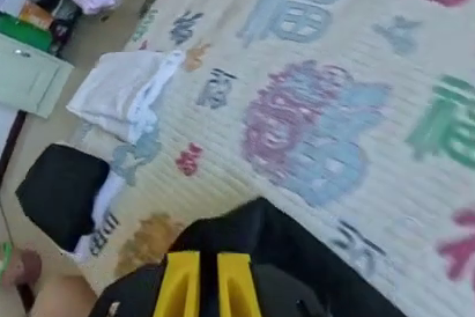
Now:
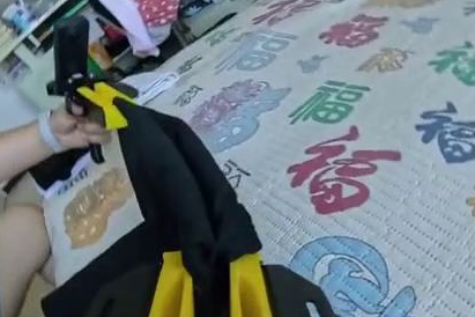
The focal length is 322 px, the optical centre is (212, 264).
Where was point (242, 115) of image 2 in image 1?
[329, 134]
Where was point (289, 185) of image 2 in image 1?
[446, 277]
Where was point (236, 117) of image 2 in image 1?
[322, 139]
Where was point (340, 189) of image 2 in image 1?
out of view
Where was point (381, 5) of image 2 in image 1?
out of view
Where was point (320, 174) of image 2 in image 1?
out of view
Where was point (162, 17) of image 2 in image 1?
out of view
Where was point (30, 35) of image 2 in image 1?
out of view
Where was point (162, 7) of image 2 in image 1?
out of view
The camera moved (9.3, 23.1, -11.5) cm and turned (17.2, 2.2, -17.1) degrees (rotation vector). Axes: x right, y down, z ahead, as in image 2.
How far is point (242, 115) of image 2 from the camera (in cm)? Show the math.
Match in image 1: (329, 134)
Lens distortion: too large to triangulate
Estimated depth ~ 47.1 cm
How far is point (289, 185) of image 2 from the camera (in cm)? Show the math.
Match in image 1: (446, 277)
Lens distortion: too large to triangulate
Estimated depth ~ 34.7 cm
